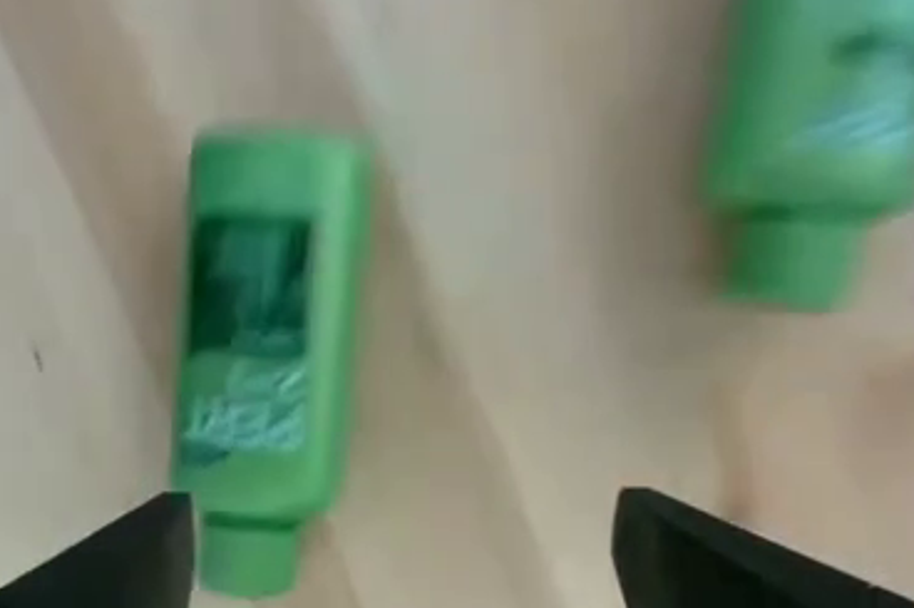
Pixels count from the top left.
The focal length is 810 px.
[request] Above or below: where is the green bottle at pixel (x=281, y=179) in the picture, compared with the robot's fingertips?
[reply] above
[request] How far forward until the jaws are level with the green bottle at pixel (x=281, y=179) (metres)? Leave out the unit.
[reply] 0.075
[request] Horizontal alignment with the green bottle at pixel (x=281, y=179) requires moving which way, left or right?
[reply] left
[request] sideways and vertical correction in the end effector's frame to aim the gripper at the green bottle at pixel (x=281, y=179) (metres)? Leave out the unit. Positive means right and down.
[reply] (-0.024, -0.040)
